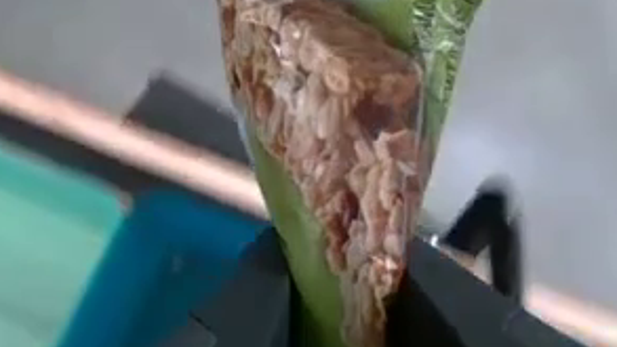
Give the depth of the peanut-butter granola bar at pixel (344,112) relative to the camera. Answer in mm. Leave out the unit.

89

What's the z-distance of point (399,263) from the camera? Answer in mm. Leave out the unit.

88

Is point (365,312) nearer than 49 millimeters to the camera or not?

no

